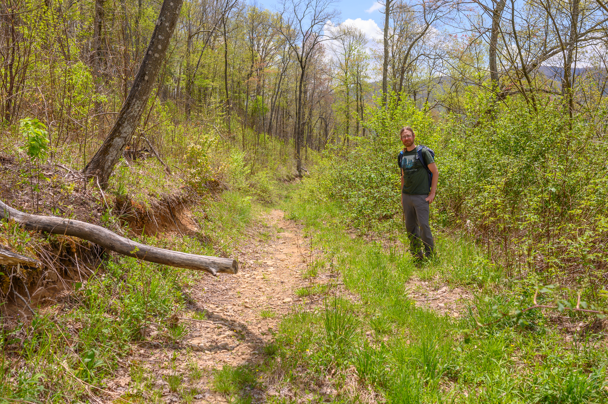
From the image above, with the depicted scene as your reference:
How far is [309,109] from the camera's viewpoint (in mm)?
33812

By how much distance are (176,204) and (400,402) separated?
17.2 feet

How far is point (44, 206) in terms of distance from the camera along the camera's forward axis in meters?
3.63

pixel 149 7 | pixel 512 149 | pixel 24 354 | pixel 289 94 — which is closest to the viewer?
pixel 24 354

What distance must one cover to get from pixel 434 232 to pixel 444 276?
210 centimetres

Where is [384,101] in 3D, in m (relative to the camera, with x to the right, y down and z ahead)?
(3.45, -4.30, 13.30)

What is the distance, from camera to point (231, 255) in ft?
20.7

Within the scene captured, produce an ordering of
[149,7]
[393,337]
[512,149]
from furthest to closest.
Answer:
[149,7]
[512,149]
[393,337]

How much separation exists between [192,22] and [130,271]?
994 inches

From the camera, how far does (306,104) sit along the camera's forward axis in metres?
30.4

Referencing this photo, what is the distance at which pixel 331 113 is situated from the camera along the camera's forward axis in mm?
45875

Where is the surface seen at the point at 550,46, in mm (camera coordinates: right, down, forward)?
(5145, -3246, 6508)

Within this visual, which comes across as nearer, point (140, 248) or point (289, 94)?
point (140, 248)

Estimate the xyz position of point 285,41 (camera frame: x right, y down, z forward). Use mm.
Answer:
(-1456, -12426, 24109)

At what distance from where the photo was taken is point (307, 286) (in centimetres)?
489

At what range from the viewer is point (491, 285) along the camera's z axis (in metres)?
4.04

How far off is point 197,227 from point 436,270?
4715 mm

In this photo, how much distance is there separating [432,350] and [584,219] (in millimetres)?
2588

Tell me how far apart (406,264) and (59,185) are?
5189 mm

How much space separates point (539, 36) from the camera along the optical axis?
6.30 metres

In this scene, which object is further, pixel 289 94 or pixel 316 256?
pixel 289 94

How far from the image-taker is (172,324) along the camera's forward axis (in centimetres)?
361
